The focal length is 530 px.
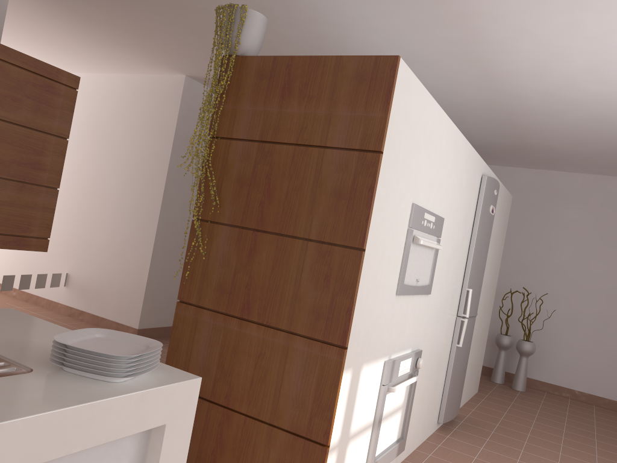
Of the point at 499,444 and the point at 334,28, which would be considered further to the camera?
the point at 499,444

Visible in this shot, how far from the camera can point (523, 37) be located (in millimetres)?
2911

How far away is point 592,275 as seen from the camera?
5.92 m

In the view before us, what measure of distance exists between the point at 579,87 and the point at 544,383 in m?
3.77

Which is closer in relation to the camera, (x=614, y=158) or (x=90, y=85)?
(x=614, y=158)

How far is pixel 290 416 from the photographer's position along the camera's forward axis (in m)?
2.22

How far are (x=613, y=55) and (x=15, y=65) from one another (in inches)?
136

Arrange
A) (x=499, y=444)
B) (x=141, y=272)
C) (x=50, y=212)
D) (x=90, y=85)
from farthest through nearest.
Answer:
(x=90, y=85), (x=141, y=272), (x=499, y=444), (x=50, y=212)

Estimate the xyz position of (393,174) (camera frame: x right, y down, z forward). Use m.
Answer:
(0.37, -0.25, 2.31)

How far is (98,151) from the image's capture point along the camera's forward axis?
5423 millimetres

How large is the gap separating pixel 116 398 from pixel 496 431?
3.72m

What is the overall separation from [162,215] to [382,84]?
3.31 metres

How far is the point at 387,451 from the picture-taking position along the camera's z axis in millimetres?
2818

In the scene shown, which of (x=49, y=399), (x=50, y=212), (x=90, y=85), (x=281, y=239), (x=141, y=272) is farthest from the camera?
(x=90, y=85)

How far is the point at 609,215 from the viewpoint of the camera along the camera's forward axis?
5903 millimetres

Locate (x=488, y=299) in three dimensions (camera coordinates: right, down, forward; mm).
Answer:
(1704, 642, 5061)

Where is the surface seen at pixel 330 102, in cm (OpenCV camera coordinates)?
(9, -55, 228)

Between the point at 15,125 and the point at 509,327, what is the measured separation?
5.41 m

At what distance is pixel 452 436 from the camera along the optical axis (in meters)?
3.82

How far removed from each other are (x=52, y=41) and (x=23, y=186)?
1942 mm

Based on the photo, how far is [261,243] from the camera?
7.79ft

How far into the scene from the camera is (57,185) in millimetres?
3580

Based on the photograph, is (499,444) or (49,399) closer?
(49,399)
